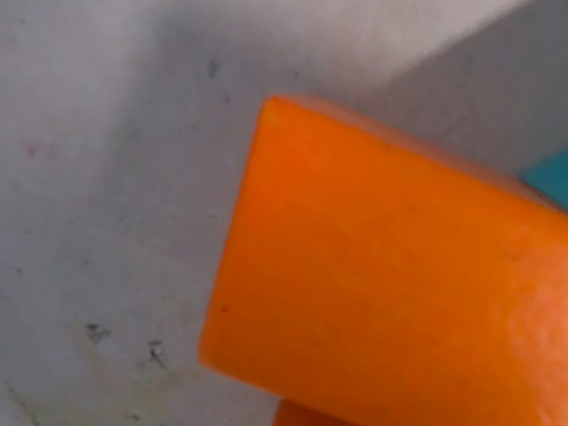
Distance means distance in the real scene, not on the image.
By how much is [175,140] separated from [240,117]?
0.010m

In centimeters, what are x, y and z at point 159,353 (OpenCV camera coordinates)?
(-2.1, 2.3, 9.5)

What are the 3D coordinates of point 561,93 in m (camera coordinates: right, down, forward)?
(0.038, -0.015, 0.075)

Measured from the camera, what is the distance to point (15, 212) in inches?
3.70

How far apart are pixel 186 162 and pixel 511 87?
47mm

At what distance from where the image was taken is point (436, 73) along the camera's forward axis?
0.078 m

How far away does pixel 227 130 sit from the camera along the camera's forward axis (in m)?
0.085

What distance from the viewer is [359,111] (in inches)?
3.17

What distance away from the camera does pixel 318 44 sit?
0.080 metres

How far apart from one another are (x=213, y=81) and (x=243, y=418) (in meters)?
0.052

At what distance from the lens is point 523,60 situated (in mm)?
75

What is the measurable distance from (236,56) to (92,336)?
0.049 m

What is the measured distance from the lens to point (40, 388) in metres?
0.101

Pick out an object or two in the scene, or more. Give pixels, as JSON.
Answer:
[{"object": "orange brick", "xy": [481, 324]}]

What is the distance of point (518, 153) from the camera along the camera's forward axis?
0.078 meters
